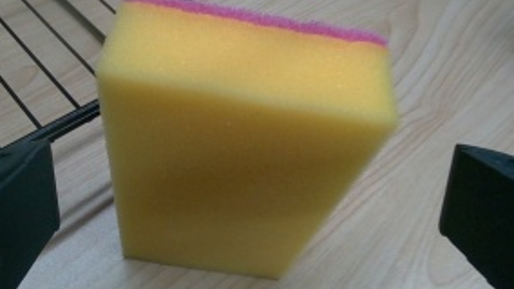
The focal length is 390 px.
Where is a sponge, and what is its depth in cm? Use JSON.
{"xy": [241, 132], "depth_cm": 9.4}
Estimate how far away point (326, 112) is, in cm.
8.7
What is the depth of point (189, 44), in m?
0.092
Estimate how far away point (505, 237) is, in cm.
7.2
